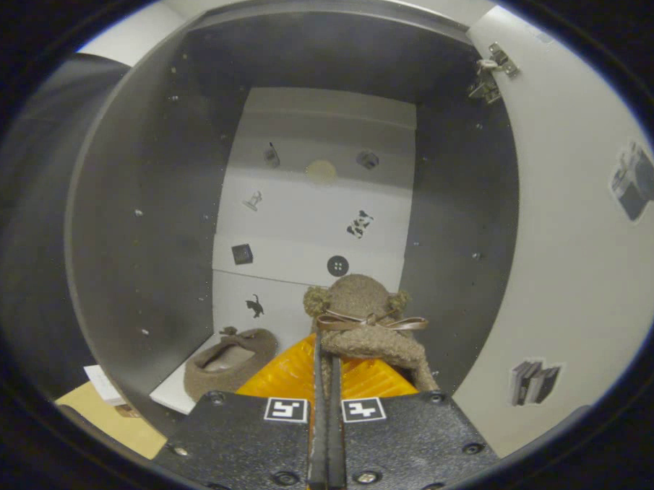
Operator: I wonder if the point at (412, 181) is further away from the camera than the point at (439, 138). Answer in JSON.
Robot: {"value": true}
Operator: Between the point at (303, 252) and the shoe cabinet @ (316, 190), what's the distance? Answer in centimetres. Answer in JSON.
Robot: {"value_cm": 12.5}
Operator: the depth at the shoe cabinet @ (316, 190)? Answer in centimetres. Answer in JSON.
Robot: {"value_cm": 38.7}
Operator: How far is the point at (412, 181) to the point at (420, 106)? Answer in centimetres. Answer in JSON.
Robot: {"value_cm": 17.8}
